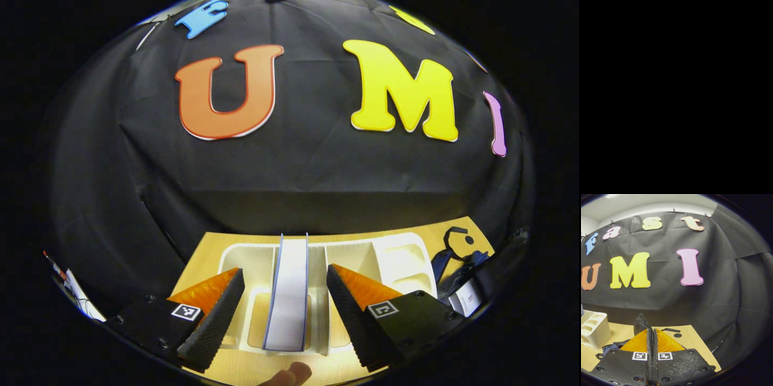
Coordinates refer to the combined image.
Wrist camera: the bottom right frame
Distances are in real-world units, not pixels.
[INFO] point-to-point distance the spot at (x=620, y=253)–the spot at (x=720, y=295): 87.7 cm
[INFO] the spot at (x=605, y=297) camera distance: 54.3 cm
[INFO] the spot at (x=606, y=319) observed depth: 34.9 cm
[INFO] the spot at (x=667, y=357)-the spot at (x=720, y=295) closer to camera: The spot at (x=667, y=357)
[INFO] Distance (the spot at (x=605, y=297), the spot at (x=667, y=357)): 75.1 cm
